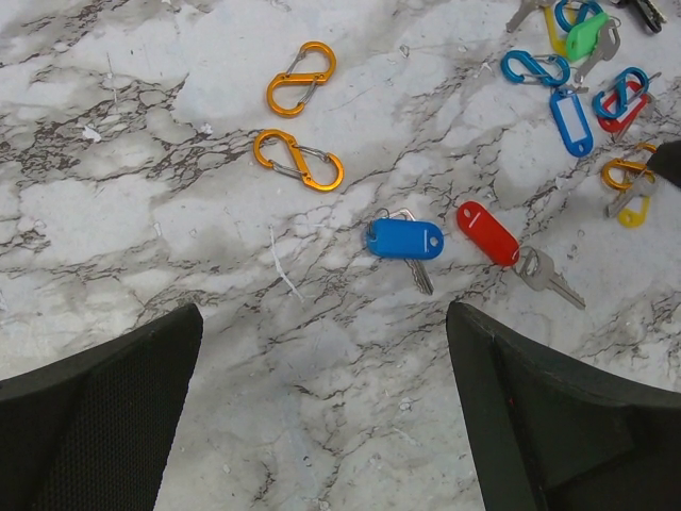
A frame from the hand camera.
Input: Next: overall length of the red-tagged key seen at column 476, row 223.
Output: About 4.9 cm
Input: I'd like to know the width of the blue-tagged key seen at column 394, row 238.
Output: About 2.2 cm
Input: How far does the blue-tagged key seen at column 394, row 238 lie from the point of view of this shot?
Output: About 23.5 cm
